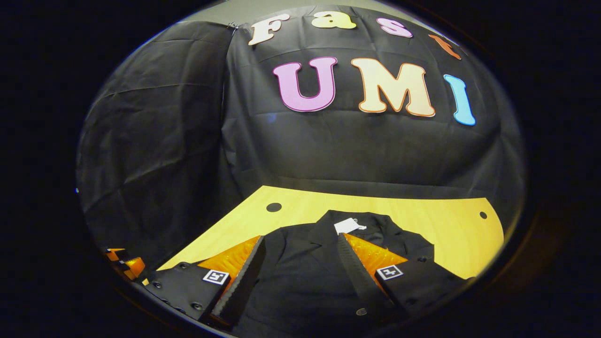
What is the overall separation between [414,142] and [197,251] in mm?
919

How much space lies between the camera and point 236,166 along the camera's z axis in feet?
3.056

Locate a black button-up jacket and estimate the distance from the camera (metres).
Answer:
(300, 277), 0.253 metres

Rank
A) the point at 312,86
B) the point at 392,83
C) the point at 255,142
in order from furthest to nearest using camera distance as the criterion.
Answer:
the point at 255,142
the point at 312,86
the point at 392,83

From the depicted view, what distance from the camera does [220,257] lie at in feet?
0.311

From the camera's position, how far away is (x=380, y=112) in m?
0.521

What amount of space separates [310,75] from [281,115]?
0.269 metres

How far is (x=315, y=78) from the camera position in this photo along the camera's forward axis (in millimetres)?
544

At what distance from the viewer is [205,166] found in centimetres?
74.1

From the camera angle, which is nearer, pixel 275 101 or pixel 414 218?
pixel 414 218

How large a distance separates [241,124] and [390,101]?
779 millimetres

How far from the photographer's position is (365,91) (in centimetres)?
49.7

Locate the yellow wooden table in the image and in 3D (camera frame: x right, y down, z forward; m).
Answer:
[422,211], at (0.423, 0.106, 0.387)

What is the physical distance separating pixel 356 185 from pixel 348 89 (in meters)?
0.507

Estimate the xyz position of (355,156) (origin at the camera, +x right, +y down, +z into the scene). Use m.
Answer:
(0.264, -0.143, 0.659)

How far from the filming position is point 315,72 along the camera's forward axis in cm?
52.7

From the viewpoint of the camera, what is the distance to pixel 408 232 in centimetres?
31.9

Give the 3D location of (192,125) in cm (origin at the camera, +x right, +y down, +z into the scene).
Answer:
(-52.7, -33.2, 59.5)

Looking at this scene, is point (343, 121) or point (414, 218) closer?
point (414, 218)
